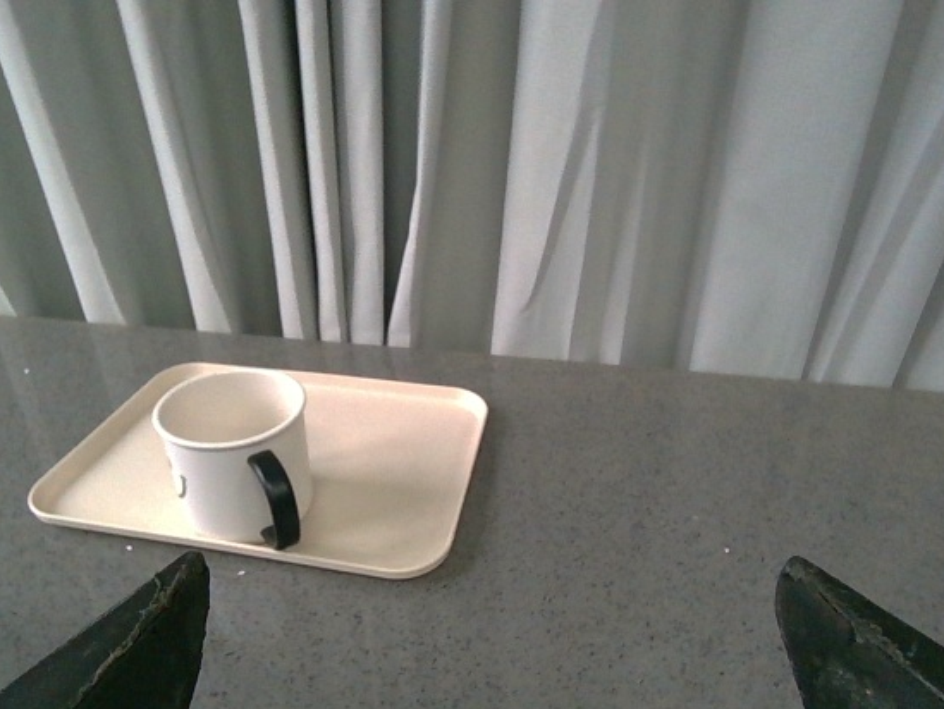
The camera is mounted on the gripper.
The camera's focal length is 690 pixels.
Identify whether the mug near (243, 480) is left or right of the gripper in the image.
I'm going with left.
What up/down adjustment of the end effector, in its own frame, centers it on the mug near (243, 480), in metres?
Shift 0.170 metres down.
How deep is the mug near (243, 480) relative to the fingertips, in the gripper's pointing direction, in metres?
Looks like 0.266 metres.
